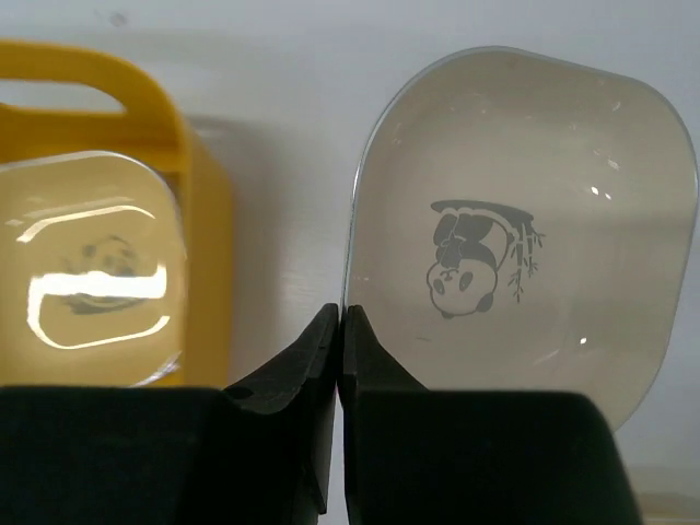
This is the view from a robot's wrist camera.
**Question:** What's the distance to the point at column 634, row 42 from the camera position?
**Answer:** From the viewpoint of this photo, the point at column 634, row 42 is 12.4 in away.

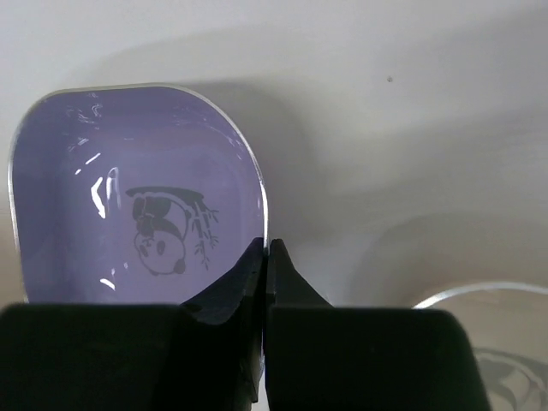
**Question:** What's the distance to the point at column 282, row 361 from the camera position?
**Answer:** From the viewpoint of this photo, the point at column 282, row 361 is 1.2 in away.

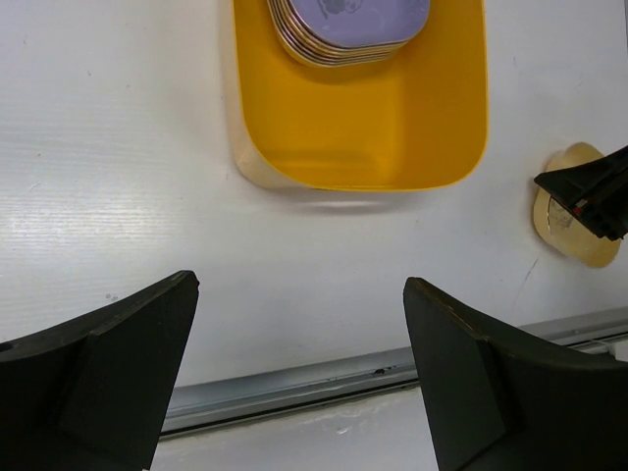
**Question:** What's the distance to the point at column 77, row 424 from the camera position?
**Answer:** From the viewpoint of this photo, the point at column 77, row 424 is 3.0 in away.

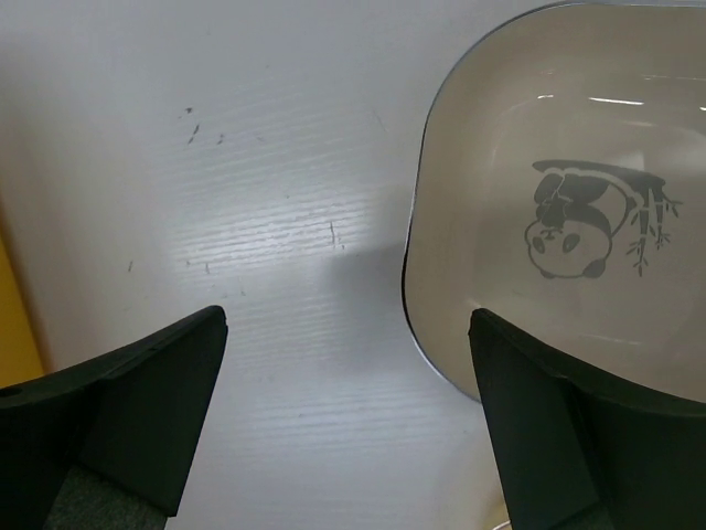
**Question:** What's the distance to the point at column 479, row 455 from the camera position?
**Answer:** From the viewpoint of this photo, the point at column 479, row 455 is 8.0 in away.

